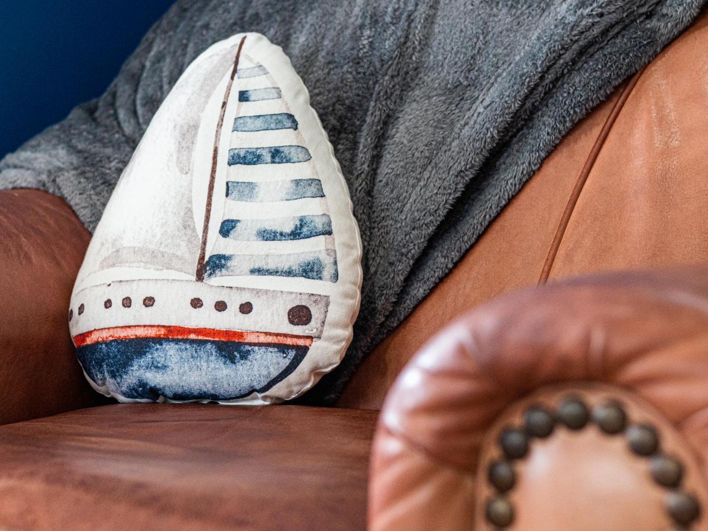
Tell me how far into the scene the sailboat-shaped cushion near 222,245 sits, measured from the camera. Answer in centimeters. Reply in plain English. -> Approximately 103.6 centimetres.
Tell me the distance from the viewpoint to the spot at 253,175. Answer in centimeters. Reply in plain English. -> That's 105.4 centimetres.
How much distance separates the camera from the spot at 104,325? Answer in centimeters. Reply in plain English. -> Around 104.9 centimetres.
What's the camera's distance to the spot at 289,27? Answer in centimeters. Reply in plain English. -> That's 125.6 centimetres.
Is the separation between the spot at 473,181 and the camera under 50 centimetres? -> No
